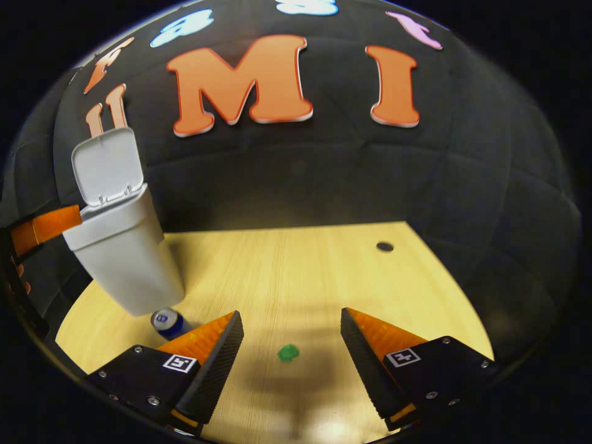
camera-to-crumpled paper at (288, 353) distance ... 9.4 inches.
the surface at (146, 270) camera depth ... 10.8 inches.
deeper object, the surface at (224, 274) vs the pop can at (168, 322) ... The surface at (224, 274).
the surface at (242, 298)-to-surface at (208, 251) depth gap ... 5.9 inches.
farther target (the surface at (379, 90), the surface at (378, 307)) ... The surface at (379, 90).
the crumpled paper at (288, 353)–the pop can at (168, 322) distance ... 7.3 inches.
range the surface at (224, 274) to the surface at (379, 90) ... 25.7 inches.
